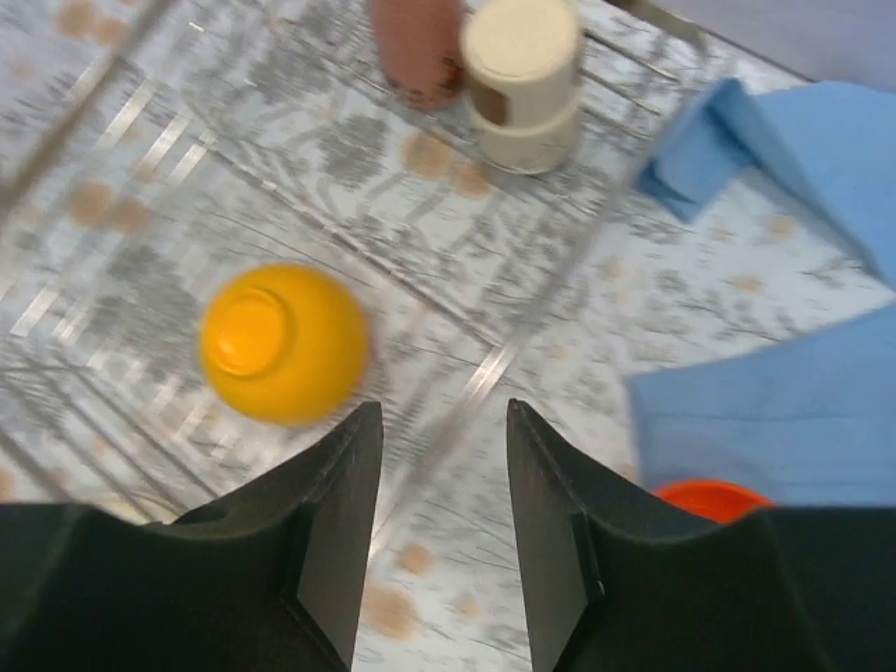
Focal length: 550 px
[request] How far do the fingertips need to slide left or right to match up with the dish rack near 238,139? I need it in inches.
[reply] left: 6.7
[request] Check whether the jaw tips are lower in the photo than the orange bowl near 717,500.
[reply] no
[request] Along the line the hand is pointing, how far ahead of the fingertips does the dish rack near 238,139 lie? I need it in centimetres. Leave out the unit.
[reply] 32.6
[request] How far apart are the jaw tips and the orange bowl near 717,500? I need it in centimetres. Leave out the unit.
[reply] 22.6
